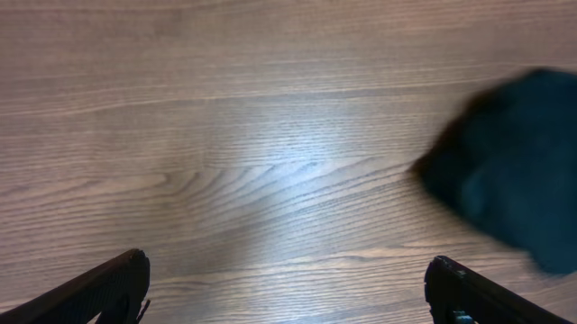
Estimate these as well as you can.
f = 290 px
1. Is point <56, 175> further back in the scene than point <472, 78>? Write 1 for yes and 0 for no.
0
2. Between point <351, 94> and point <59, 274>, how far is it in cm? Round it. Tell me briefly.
I get 41 cm.
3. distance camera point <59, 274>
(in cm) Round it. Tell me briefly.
32 cm.
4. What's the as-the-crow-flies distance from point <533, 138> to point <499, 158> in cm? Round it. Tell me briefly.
It comes to 5 cm.
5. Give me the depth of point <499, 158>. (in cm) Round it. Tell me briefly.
The depth is 35 cm.
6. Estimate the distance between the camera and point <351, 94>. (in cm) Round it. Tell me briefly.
Looks like 40 cm.
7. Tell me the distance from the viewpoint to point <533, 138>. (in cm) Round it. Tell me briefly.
About 35 cm from the camera.
